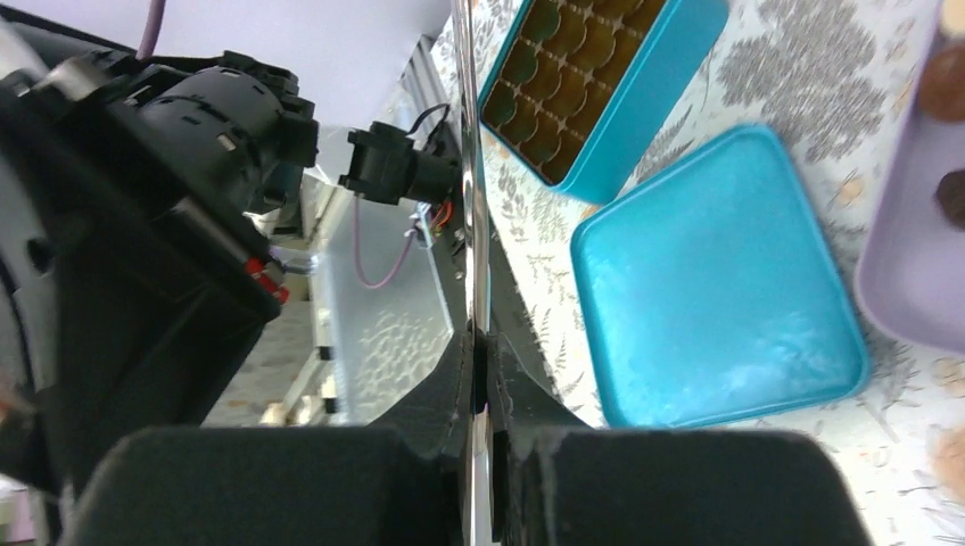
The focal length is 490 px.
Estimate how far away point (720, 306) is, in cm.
33.0
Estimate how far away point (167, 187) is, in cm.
15.7
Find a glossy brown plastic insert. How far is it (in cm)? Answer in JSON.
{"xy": [574, 46], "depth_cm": 42.8}
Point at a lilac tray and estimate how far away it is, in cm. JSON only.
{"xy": [909, 283], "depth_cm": 25.1}
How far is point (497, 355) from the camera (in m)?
0.115
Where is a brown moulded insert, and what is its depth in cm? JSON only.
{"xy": [554, 170], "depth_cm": 42.2}
